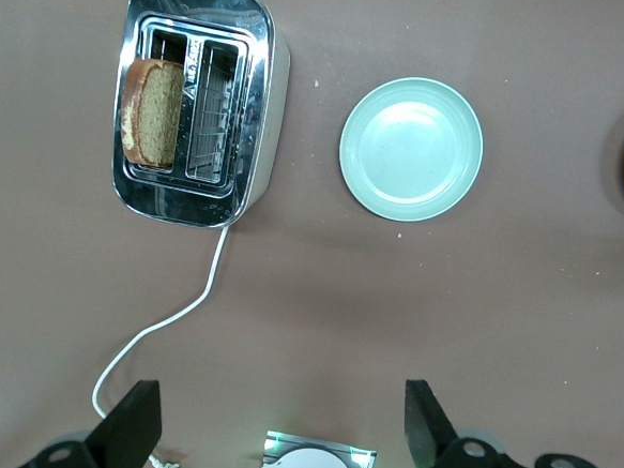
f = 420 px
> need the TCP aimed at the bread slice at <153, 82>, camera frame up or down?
The answer is up.
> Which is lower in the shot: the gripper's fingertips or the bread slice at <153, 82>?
The gripper's fingertips are lower in the shot.
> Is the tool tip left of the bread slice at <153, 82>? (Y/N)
N.
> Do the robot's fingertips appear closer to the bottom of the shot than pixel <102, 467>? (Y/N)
N.
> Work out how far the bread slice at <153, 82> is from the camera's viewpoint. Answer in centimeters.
I'd say 39 cm.
